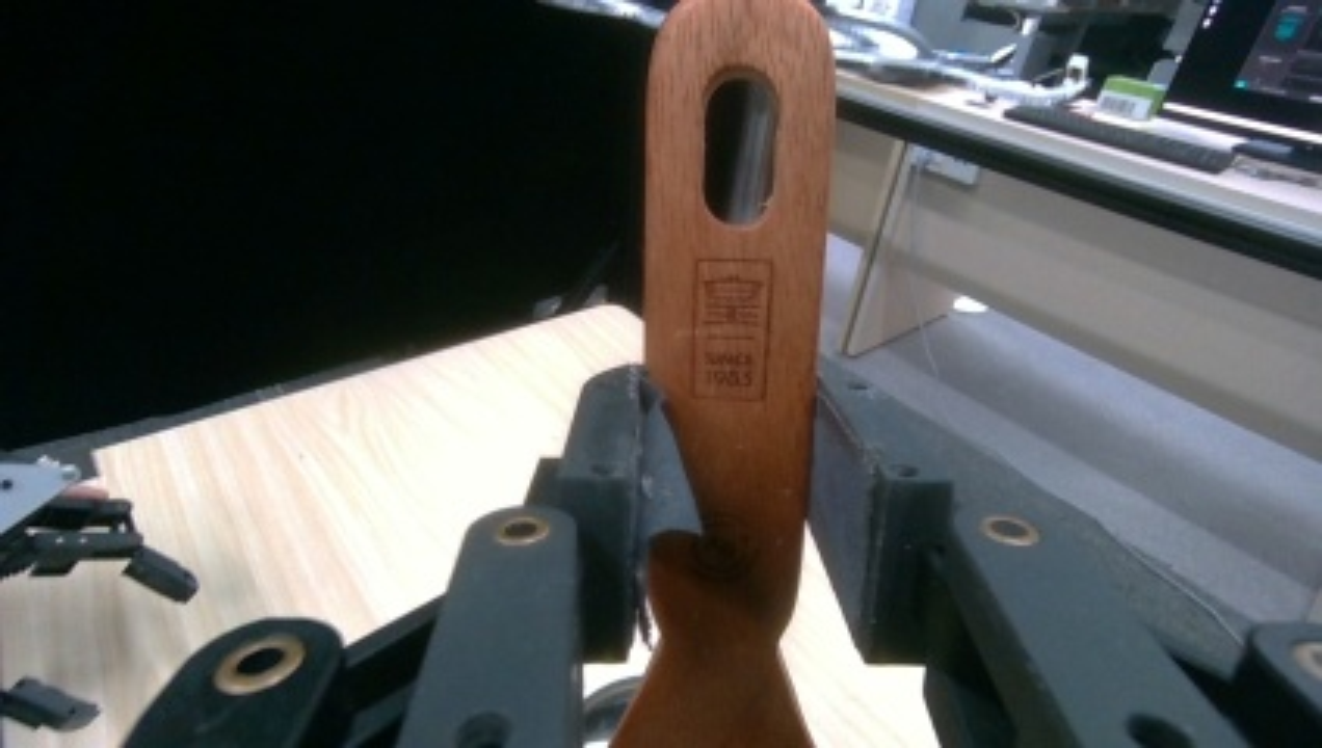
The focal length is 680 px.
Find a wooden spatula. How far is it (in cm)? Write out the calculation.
Location: (731, 300)
Opposite edges: (649, 370), (811, 376)
Size in the image = √((811 − 649)² + (376 − 370)²) = 162 px
Physical size ≈ 2.2 cm
Depth = focal length × physical size / size in the image = 680 × 2.2 / 162 = 9.2 cm
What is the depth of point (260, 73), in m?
0.771
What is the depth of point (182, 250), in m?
0.803
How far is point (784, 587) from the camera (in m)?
0.096
